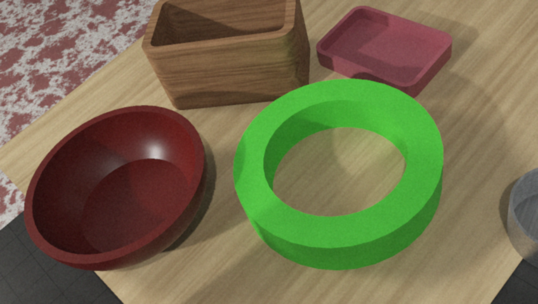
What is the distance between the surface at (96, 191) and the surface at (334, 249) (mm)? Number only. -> 154
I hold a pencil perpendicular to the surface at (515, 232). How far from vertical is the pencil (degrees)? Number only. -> 87
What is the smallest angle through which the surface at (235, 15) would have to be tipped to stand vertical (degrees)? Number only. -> 0
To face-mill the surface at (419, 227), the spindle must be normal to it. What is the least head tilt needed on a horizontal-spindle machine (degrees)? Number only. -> 0
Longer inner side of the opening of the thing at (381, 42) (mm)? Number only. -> 69
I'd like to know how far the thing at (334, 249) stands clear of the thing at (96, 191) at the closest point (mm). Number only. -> 14
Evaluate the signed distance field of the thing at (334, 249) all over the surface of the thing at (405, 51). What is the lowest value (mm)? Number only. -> 12
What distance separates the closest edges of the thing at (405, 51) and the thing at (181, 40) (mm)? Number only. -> 6
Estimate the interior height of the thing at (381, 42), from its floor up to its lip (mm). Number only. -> 9
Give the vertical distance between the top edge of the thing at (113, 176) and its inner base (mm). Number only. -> 28
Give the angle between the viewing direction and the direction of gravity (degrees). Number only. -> 40
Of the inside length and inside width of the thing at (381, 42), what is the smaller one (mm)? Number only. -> 46
